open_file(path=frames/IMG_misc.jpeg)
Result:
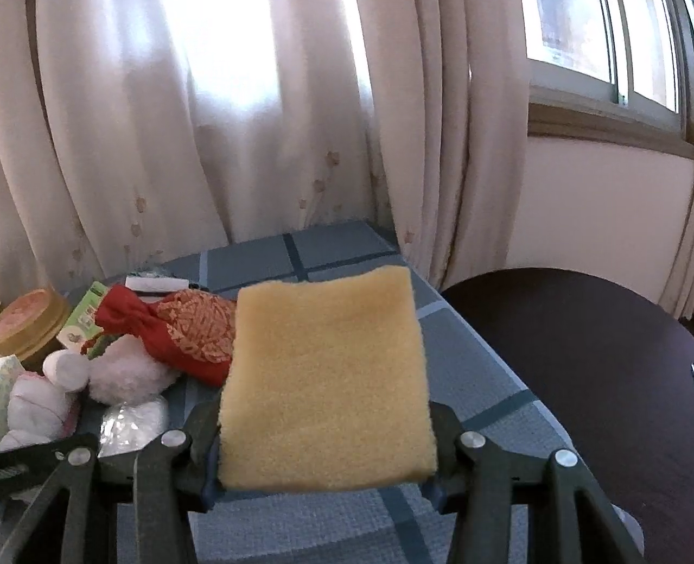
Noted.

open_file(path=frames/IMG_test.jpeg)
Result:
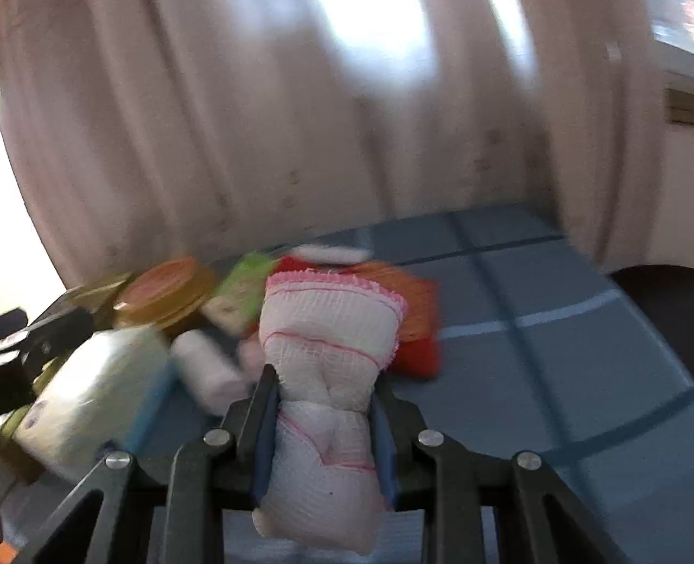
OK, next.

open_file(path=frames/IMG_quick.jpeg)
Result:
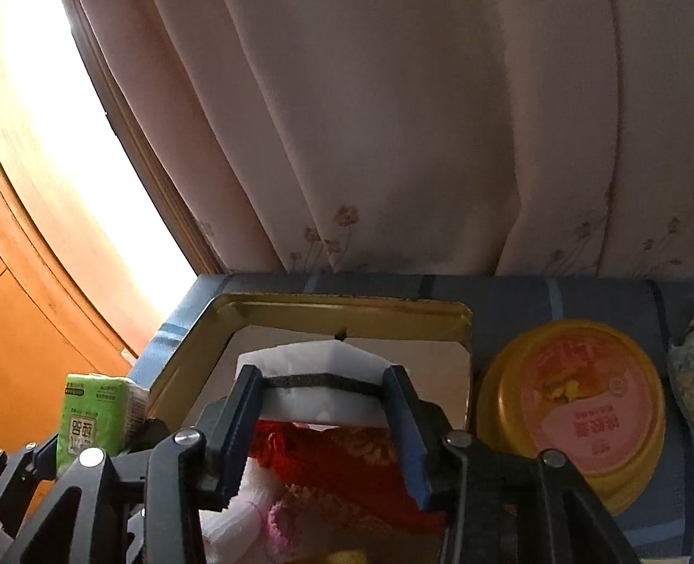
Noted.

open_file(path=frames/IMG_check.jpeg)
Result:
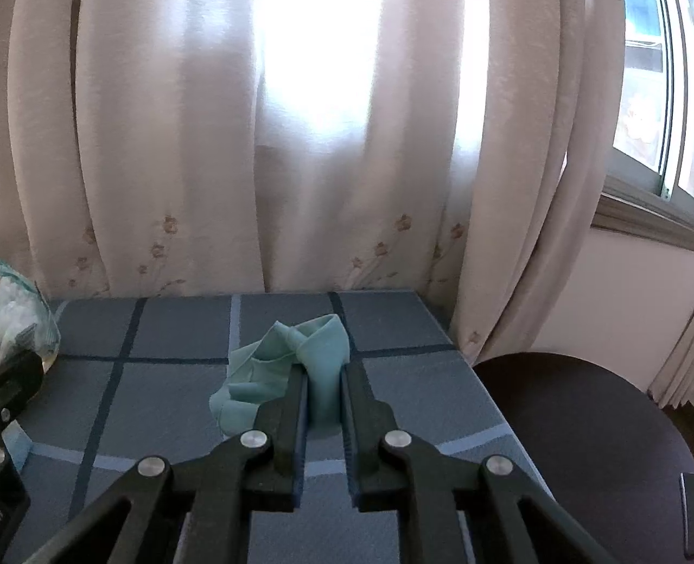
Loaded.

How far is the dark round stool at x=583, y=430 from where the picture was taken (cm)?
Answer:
37.0
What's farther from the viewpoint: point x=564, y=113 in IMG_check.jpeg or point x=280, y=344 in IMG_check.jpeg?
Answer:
point x=564, y=113 in IMG_check.jpeg
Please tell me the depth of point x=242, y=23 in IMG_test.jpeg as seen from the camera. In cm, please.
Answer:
27.1
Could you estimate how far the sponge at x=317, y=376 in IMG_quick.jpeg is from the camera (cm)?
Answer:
10.5
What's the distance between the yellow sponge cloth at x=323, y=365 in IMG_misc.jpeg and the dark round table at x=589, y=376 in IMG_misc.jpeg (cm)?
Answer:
40.2
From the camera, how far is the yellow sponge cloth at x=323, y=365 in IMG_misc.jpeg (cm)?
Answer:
9.2
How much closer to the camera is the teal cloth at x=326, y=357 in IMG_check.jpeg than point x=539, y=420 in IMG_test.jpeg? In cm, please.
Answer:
4.1
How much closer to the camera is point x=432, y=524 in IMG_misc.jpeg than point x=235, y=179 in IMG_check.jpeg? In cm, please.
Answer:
15.6
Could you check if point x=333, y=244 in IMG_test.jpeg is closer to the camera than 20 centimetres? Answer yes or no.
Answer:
no
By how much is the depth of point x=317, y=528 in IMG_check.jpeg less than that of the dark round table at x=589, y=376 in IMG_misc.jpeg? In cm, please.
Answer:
17.4
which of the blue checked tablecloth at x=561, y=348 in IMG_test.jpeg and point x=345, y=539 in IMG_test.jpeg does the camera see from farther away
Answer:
blue checked tablecloth at x=561, y=348 in IMG_test.jpeg
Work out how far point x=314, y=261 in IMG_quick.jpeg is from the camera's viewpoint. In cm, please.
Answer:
30.6
